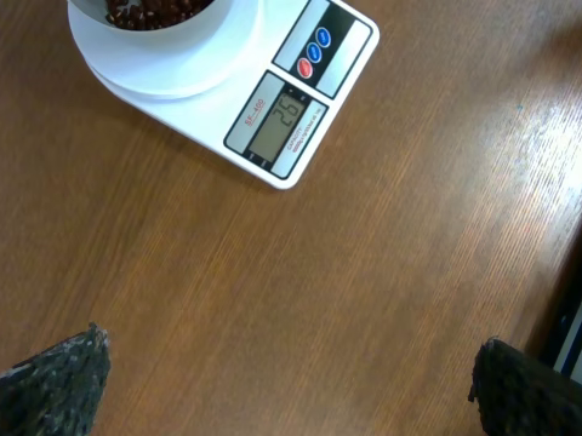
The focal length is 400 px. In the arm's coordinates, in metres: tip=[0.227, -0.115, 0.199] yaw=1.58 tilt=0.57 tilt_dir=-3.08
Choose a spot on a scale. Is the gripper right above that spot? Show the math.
Scale: pixel (241, 76)
Where the gripper would land: (305, 293)
Error right in the picture ≈ -0.050 m
Error up in the picture ≈ 0.162 m
Picture right, in the arm's axes = (cos(yaw), sin(yaw)) = (cos(1.58), sin(1.58)) = (-0.009, 1.000)
Picture up, in the arm's axes = (-sin(yaw), cos(yaw)) = (-1.000, -0.009)
Move = error right × picture right + error up × picture up = -0.050 × (-0.009, 1.000) + 0.162 × (-1.000, -0.009) = (-0.162, -0.051) m
Target = tip + move = (0.227, -0.115) + (-0.162, -0.051) = (0.065, -0.166) m
Distance to move = √((-0.162)² + (-0.051)²) = 0.170 m
Lined up (within 0.02 m)? 0.170 ≥ 0.02, so no
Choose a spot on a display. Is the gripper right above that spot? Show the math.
Display: pixel (285, 114)
Where the gripper would land: (305, 293)
Error right in the picture ≈ -0.016 m
Error up in the picture ≈ 0.135 m
Picture right, in the arm's axes = (cos(yaw), sin(yaw)) = (cos(1.58), sin(1.58)) = (-0.009, 1.000)
Picture up, in the arm's axes = (-sin(yaw), cos(yaw)) = (-1.000, -0.009)
Move = error right × picture right + error up × picture up = -0.016 × (-0.009, 1.000) + 0.135 × (-1.000, -0.009) = (-0.135, -0.017) m
Target = tip + move = (0.227, -0.115) + (-0.135, -0.017) = (0.092, -0.132) m
Distance to move = √((-0.135)² + (-0.017)²) = 0.136 m
Lined up (within 0.02 m)? 0.136 ≥ 0.02, so no
